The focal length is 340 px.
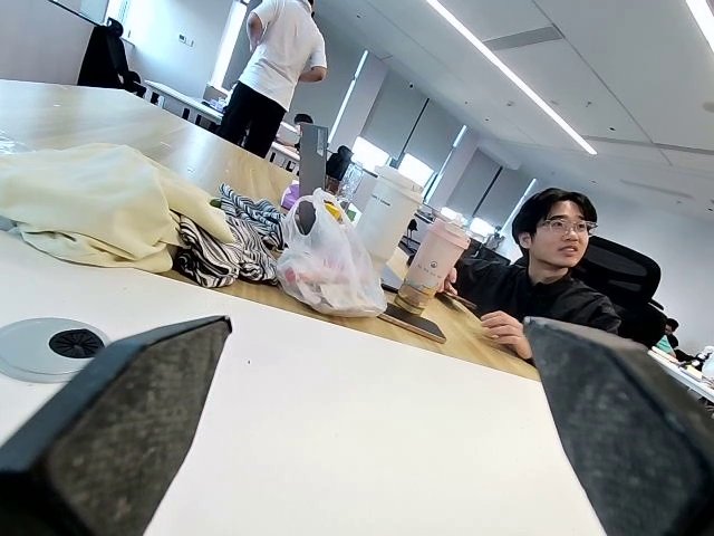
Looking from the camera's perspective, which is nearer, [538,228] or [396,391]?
[396,391]

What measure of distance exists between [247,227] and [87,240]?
0.238 meters

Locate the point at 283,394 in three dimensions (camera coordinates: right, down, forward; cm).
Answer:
(-6.7, 8.0, 27.0)

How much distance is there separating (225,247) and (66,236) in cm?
14.8

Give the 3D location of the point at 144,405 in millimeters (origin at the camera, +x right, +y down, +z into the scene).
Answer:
(-40, 20, 61)

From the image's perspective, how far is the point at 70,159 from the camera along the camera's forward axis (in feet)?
1.063

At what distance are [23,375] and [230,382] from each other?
0.113m

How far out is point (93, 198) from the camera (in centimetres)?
29.8

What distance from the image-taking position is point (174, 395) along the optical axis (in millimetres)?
69

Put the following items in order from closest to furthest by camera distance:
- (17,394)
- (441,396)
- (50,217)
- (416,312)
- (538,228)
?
1. (17,394)
2. (50,217)
3. (441,396)
4. (416,312)
5. (538,228)

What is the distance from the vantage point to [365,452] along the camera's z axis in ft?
0.847

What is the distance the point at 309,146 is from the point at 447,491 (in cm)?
65.5

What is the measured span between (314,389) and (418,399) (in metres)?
0.127

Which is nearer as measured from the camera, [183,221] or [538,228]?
[183,221]

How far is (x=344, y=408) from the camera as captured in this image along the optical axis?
0.291 metres

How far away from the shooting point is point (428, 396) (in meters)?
0.375

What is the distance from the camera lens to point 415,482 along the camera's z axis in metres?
0.256

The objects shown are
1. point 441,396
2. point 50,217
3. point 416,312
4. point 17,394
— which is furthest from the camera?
point 416,312

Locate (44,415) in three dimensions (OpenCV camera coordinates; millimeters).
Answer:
(-46, 17, 48)

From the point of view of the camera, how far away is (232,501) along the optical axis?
0.182 metres

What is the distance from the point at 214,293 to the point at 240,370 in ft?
0.359

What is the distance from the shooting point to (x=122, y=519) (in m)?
0.057

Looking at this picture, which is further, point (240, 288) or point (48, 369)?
point (240, 288)
